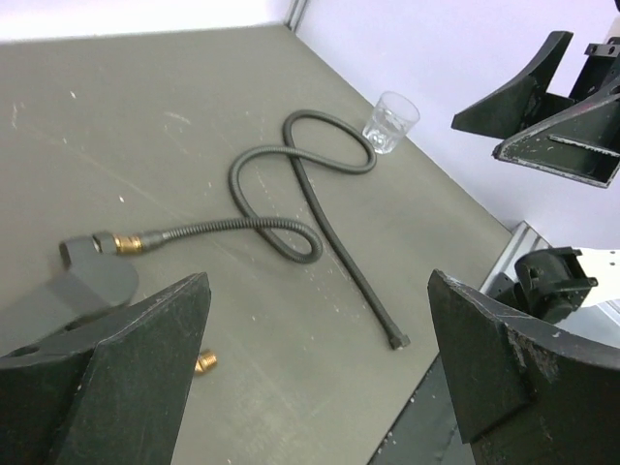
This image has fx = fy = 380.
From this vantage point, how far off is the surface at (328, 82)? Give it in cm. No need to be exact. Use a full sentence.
Relative to the camera, the surface at (328, 82) sits at a depth of 82 cm.
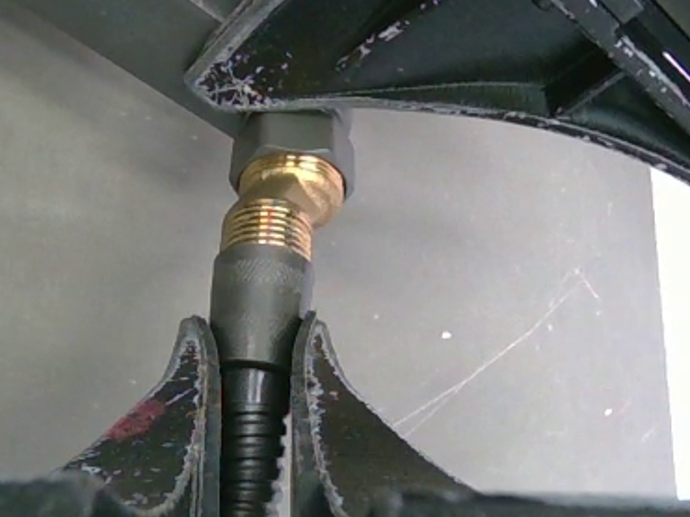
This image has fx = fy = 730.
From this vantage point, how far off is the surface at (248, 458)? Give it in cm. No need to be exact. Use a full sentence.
Relative to the camera, the surface at (248, 458) sits at a depth of 13 cm.
